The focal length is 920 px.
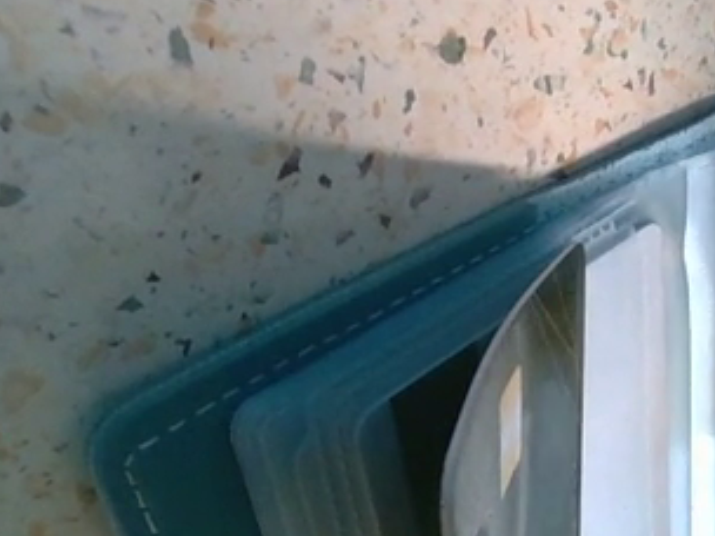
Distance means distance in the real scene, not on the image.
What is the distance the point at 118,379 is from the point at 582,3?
0.223 ft

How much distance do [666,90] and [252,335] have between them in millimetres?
68

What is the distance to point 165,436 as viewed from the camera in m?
0.090

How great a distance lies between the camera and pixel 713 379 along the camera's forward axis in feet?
0.465

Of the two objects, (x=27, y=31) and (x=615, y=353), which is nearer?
(x=27, y=31)

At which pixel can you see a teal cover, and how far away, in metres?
(184, 476), 0.092 metres

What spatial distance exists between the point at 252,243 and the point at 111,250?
0.55 inches

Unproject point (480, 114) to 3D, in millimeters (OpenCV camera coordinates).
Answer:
(14, -17, 105)

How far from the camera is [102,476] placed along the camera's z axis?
8.8cm

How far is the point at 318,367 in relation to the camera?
0.097 metres

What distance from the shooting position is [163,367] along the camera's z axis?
0.295ft

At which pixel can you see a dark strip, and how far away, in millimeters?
[422, 501], 105 millimeters

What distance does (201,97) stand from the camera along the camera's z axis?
8.6 centimetres

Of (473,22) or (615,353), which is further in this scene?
(615,353)

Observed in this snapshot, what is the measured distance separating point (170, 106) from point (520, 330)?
48mm

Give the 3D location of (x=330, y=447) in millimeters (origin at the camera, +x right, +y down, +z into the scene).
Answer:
(-3, 19, 96)

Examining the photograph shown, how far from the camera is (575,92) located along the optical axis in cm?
11.3

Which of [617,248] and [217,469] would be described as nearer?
[217,469]

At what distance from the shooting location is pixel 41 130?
78 mm
